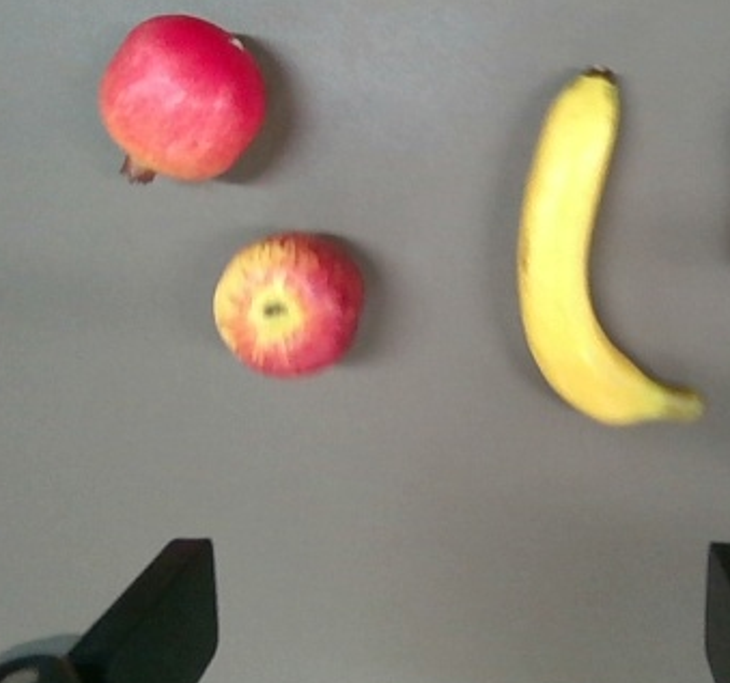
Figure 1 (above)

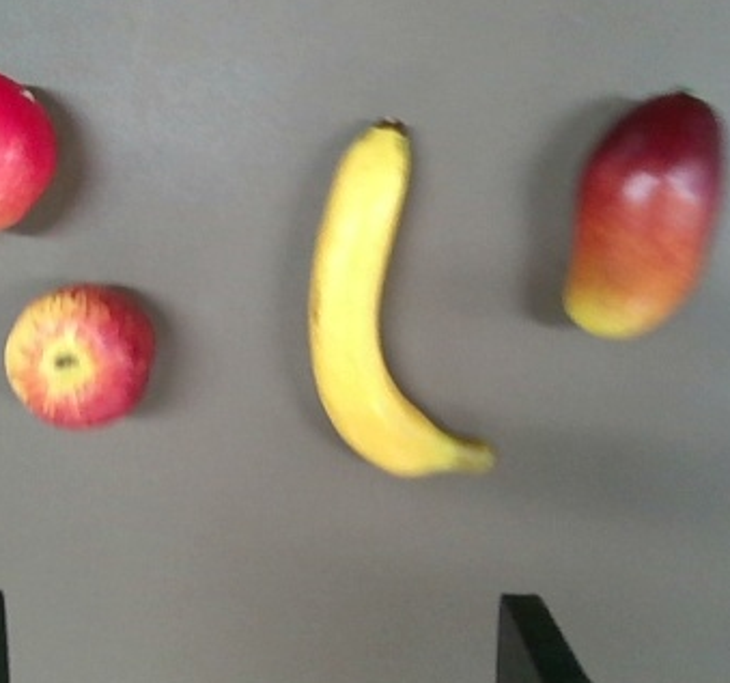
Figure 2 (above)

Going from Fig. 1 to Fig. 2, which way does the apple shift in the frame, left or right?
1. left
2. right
1
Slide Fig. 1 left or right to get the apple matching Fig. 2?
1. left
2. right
1
